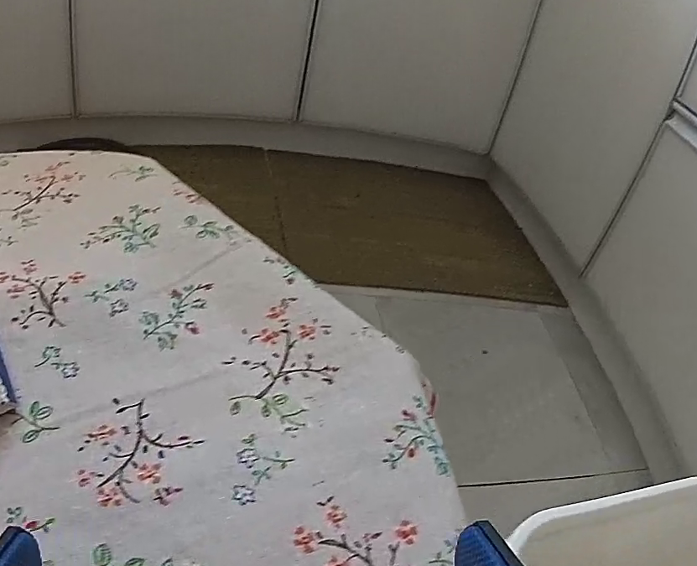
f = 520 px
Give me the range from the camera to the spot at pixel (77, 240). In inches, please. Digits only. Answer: 11.4
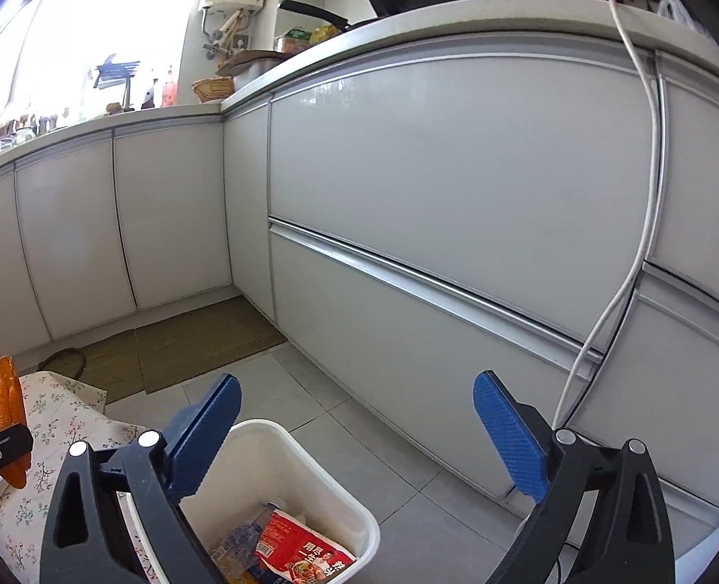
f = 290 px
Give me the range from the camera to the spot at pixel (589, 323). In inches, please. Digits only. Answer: 9.1
